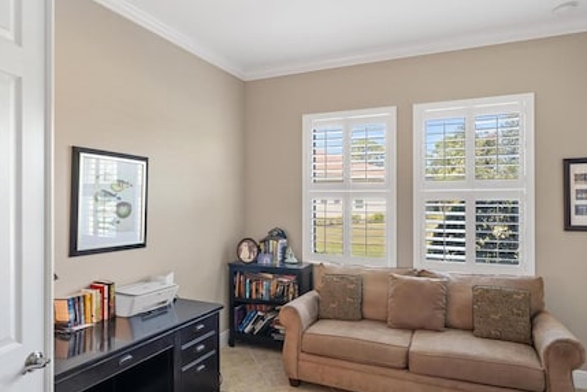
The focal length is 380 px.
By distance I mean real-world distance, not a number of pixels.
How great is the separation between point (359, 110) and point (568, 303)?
2.50 meters

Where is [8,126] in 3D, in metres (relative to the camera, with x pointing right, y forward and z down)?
(-0.96, 1.34, -0.23)

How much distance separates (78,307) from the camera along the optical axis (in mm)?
2368

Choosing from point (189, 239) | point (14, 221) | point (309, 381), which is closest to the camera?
point (14, 221)

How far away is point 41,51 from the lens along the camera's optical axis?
4.82 feet

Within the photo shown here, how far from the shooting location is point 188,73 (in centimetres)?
356

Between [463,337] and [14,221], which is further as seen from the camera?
[463,337]

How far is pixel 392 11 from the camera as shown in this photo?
297 centimetres

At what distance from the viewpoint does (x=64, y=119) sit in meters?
2.49

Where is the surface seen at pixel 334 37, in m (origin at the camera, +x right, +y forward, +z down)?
(0.38, 3.45, -1.41)

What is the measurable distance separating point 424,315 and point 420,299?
0.13 meters

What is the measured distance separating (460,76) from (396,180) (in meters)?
1.09

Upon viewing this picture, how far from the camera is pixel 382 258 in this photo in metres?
3.73

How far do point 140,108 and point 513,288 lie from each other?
3.24 meters

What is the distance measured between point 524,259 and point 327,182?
194cm

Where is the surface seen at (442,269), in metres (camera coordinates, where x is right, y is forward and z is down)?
(1.38, 3.45, 0.68)

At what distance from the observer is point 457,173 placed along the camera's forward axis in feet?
11.3

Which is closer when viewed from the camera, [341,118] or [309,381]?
[309,381]

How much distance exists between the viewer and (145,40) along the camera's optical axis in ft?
10.2

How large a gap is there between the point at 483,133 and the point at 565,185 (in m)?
0.78

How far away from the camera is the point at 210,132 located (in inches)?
152

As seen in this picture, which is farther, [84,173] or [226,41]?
[226,41]

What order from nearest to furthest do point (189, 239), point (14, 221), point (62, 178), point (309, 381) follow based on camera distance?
point (14, 221), point (62, 178), point (309, 381), point (189, 239)
